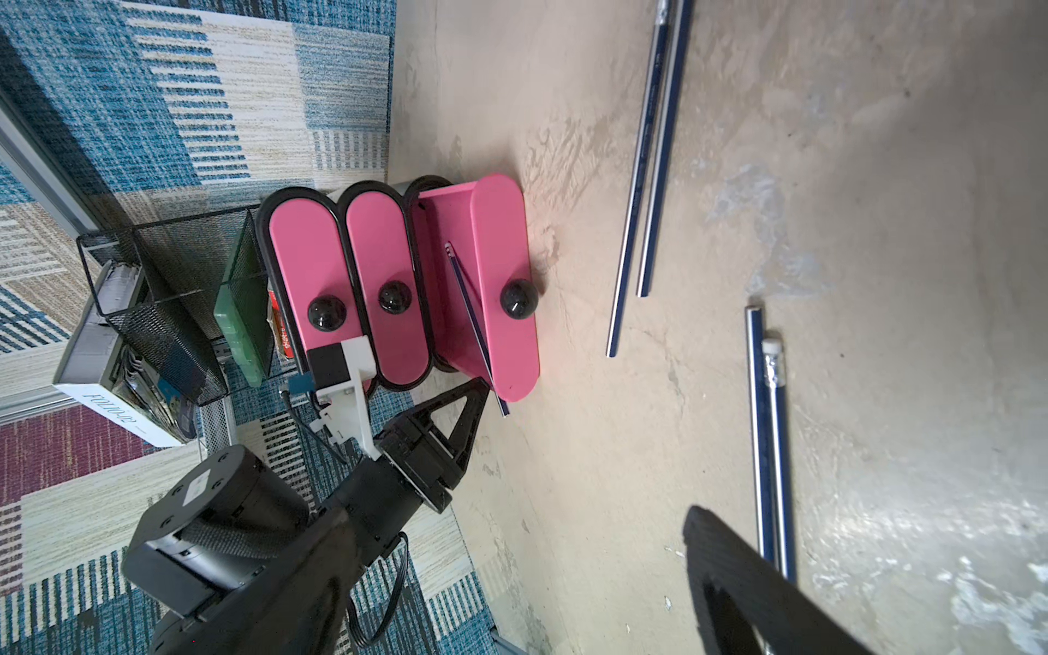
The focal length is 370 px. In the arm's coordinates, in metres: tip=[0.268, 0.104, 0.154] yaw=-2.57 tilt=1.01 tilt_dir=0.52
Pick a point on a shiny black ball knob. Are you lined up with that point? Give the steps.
Shiny black ball knob: at (518, 296)
Where the gripper would land, going straight down: (790, 374)
Error right in the picture ≈ -0.178 m
Error up in the picture ≈ -0.014 m, after correcting for the viewing angle (in raw pixels, the point is above the landing spot)
Picture right, in the arm's axes = (cos(yaw), sin(yaw)) = (cos(-2.57), sin(-2.57)) = (-0.841, -0.541)
Picture up, in the arm's axes = (-sin(yaw), cos(yaw)) = (0.541, -0.841)
Move = error right * picture right + error up * picture up = -0.178 * (-0.841, -0.541) + (-0.014) * (0.541, -0.841) = (0.142, 0.108) m
Goal = tip + move = (0.268, 0.104) + (0.142, 0.108) = (0.410, 0.212) m
Distance to move = sqrt(0.142^2 + 0.108^2) = 0.178 m
Lined up (within 0.02 m)? 0.178 >= 0.02, so no
